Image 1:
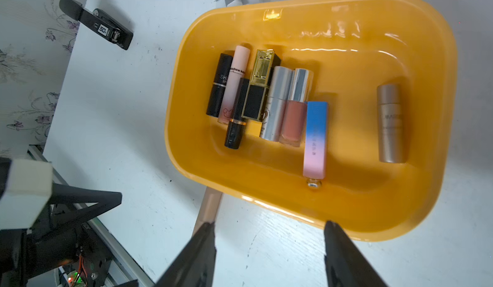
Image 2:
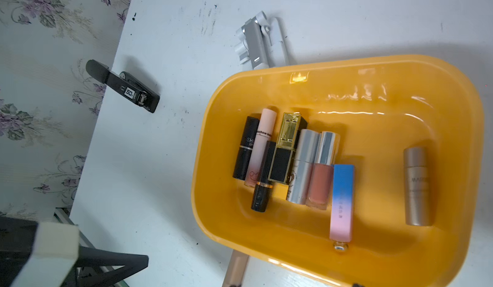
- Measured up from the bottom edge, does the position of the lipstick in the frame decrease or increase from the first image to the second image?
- decrease
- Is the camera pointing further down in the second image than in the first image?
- no
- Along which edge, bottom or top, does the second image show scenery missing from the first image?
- top
